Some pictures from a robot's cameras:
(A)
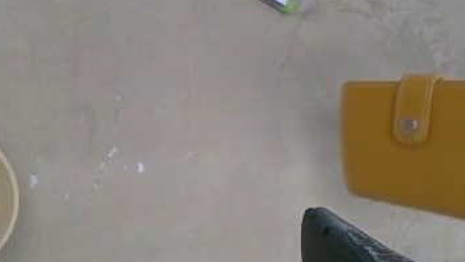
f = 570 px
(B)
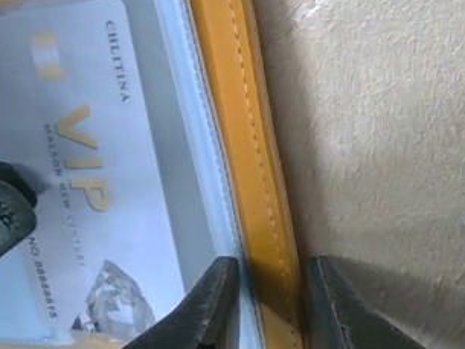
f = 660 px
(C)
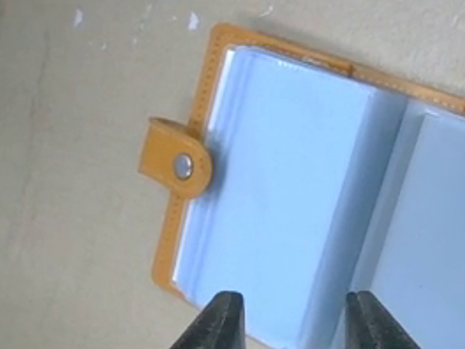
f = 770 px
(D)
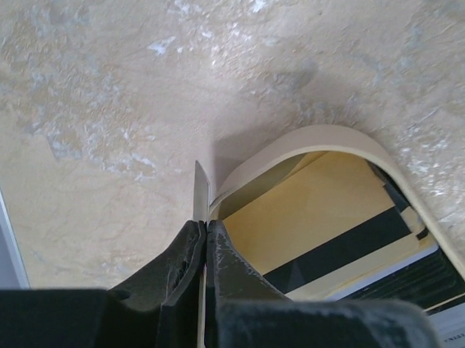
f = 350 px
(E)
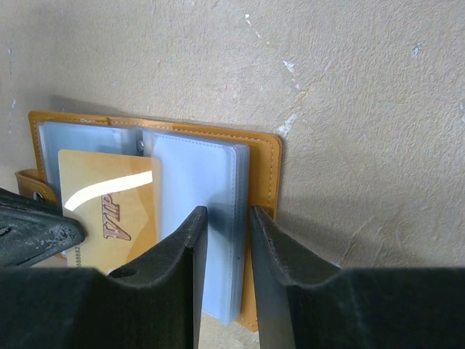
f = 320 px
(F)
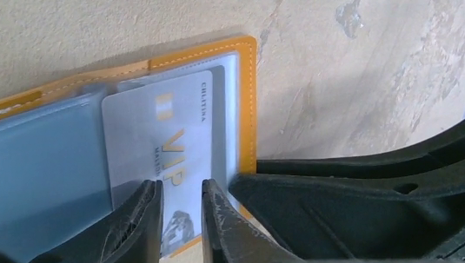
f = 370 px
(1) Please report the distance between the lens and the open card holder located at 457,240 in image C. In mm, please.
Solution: 221 mm
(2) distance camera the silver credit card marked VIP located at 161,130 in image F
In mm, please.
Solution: 154 mm
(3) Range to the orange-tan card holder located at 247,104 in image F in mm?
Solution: 189 mm
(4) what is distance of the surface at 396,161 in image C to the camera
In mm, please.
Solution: 235 mm
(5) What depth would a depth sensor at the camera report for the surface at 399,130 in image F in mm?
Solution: 376 mm
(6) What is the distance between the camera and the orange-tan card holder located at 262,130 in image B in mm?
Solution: 138 mm
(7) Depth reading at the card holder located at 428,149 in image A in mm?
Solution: 341 mm
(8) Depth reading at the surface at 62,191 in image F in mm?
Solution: 130 mm
